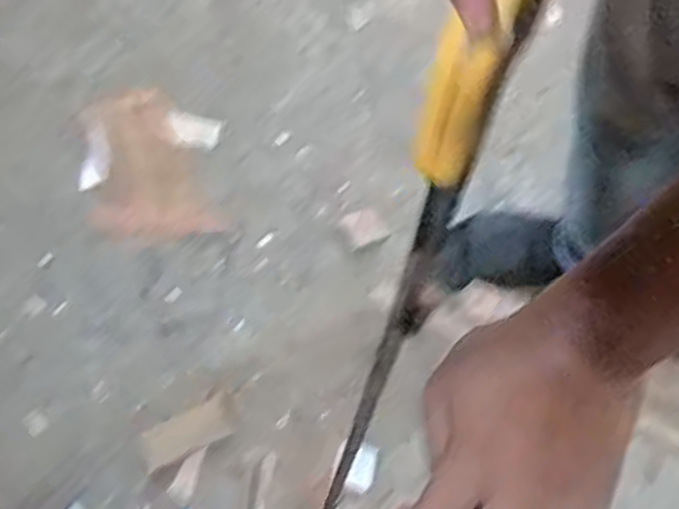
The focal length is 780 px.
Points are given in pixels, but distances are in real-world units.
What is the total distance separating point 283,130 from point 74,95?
343mm

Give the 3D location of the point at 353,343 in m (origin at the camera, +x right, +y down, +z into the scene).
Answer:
(0.020, 0.130, 1.133)

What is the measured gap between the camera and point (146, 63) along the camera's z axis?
1.285 meters

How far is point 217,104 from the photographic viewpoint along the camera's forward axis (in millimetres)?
1249

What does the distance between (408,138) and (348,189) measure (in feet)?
0.429

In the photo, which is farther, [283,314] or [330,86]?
[330,86]

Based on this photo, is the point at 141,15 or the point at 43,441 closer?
the point at 43,441

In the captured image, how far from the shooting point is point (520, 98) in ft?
4.123

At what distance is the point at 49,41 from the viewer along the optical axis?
129.4 centimetres

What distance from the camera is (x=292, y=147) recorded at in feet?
4.027

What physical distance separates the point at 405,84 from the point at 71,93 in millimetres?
538

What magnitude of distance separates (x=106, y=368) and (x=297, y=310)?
28.0cm

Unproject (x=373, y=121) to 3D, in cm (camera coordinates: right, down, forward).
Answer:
(5.5, -21.3, 124.3)

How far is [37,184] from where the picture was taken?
1.206 metres

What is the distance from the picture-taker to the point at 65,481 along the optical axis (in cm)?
105.6

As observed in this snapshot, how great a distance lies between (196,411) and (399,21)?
2.337 ft

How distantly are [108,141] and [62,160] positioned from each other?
0.075 metres

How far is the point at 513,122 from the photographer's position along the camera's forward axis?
1.252 m

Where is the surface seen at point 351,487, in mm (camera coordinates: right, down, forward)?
(16, 317, 1057)

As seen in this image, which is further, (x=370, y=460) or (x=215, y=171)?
(x=215, y=171)

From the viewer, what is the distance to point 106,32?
1.307 meters
